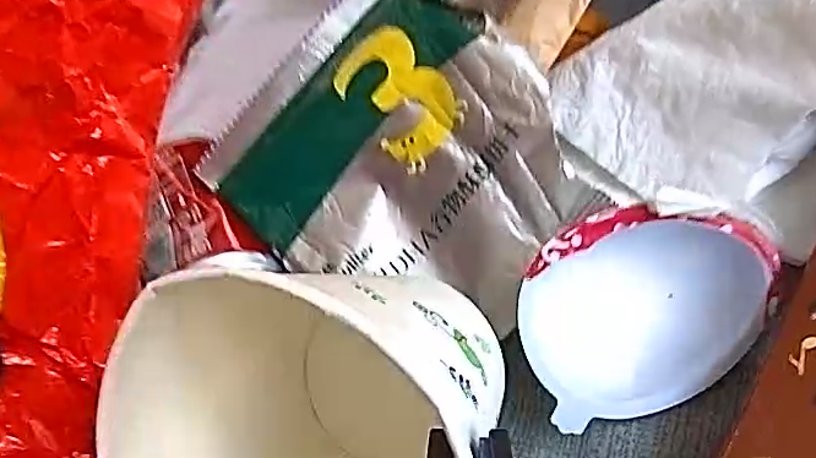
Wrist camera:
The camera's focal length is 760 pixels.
Which side should I shove the white paper cup at <255, 418> from, right or left, so it slides out of the frame across the more distant side edge?
Left.
To nest the white plastic lid at <651, 321> onto the white paper cup at <255, 418>, which horizontal direction must the white plastic lid at <651, 321> move as the camera sees it: right or left?
Left.
Would turning the camera to the right make the white plastic lid at <651, 321> drift toward the edge of the frame?
No.
